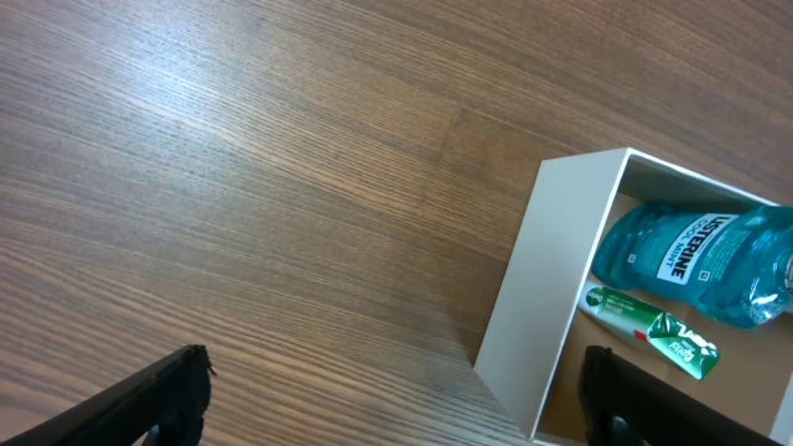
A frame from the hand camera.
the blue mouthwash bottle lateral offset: right 7 inches
